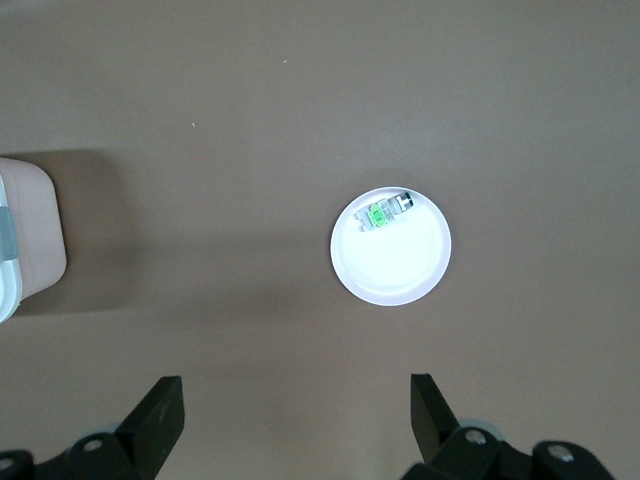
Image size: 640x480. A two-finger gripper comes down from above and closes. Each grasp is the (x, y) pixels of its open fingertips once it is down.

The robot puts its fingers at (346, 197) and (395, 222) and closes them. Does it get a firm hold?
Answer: Yes

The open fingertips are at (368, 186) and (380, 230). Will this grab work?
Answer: Yes

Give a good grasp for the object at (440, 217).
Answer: [[377, 236], [378, 178]]

